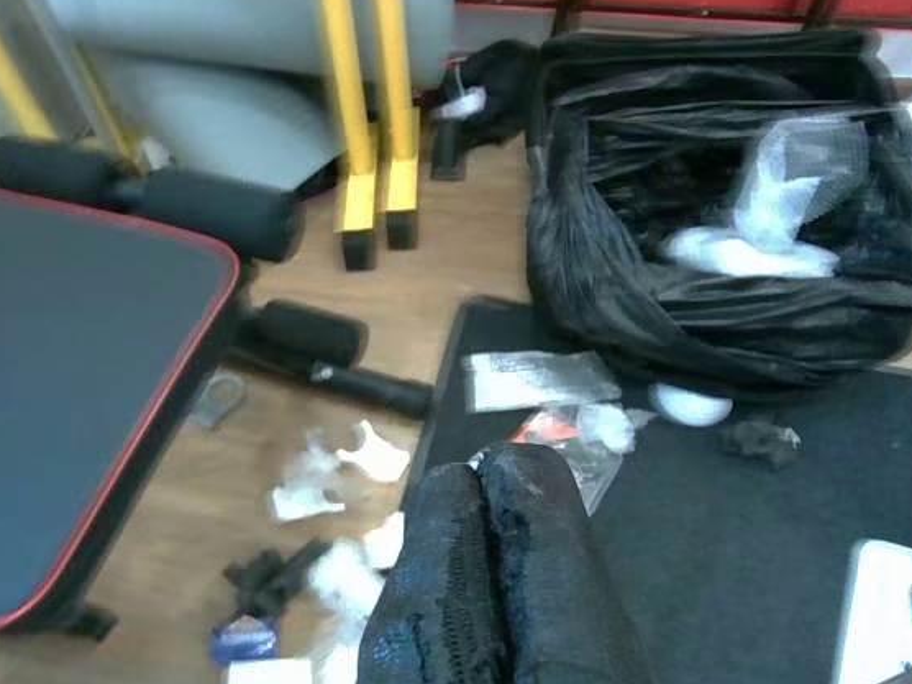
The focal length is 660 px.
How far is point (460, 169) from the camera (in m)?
1.142
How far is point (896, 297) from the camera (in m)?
0.721
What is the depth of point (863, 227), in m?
0.802
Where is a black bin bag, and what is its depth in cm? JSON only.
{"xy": [643, 130], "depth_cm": 79.8}
